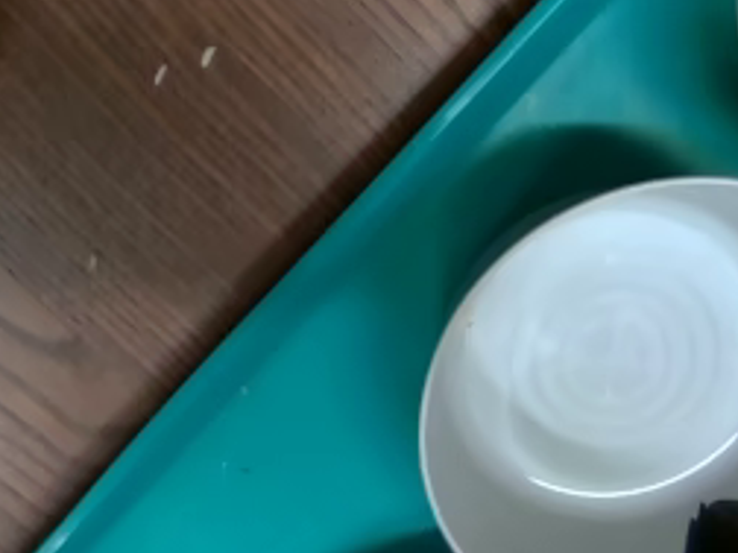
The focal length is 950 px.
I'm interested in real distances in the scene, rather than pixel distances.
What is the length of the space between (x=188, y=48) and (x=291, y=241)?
0.199 ft

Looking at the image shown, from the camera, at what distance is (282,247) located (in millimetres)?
267

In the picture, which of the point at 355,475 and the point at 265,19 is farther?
the point at 355,475

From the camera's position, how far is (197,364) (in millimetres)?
275

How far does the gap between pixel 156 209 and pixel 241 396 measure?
6.0 centimetres

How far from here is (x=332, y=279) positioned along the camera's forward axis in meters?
0.266

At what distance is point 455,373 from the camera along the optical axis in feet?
0.853

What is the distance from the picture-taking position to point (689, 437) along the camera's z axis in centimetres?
28.7

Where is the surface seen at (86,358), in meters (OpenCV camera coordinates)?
(-0.083, 0.024, 0.272)

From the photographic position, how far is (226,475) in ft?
0.928

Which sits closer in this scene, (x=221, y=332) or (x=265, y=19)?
(x=265, y=19)

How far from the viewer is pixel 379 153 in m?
0.262

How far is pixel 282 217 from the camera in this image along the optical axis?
0.868 feet

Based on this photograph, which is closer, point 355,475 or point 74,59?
point 74,59

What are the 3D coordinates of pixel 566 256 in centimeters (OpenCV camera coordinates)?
(5.2, -0.6, 26.5)

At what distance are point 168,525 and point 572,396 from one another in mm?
124

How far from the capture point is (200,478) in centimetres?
28.2

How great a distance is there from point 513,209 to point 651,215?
0.114ft

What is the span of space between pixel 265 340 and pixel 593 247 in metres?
0.092

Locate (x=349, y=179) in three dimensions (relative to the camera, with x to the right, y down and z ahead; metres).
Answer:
(-0.006, -0.027, 0.263)

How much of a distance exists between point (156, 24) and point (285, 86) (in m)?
0.038
